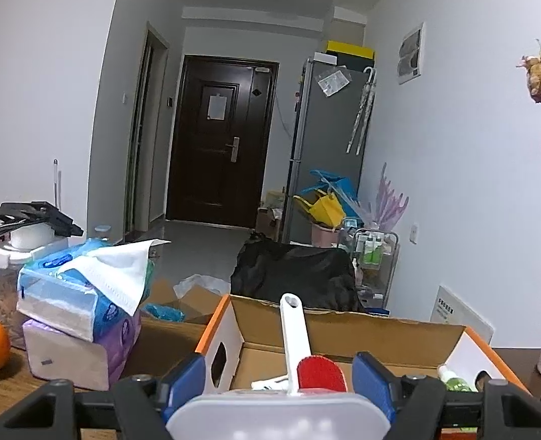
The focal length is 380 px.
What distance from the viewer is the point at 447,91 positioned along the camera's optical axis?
5.100 feet

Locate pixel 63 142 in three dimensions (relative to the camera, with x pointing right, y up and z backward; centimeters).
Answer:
(-144.7, 58.5, -234.7)

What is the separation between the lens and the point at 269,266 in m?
1.473

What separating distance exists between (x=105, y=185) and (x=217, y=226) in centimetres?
202.3

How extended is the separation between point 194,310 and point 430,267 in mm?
1114

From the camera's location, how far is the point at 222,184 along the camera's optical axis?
15.237ft

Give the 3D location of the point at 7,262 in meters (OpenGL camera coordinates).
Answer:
(-0.285, -0.037, -0.335)

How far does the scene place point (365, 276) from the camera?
76.60 inches

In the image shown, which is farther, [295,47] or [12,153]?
[295,47]

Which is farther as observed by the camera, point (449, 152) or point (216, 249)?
point (216, 249)

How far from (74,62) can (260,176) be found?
2774 millimetres

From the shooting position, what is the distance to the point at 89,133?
2360 mm

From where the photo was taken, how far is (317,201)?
274.0 cm

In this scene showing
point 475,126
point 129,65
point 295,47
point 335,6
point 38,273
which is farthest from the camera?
point 295,47

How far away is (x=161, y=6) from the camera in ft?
10.673

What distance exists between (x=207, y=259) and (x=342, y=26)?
8.520 ft

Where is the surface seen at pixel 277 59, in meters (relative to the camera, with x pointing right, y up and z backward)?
(0.073, 1.983, -4.377)

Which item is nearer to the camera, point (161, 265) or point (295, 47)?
point (161, 265)

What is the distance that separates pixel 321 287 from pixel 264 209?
3.039 meters

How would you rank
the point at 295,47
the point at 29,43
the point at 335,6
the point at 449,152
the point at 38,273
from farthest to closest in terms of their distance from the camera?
the point at 295,47 > the point at 335,6 > the point at 29,43 > the point at 449,152 > the point at 38,273

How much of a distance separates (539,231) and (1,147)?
3.176 meters

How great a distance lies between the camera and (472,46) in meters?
1.319

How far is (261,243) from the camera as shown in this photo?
149.6 cm
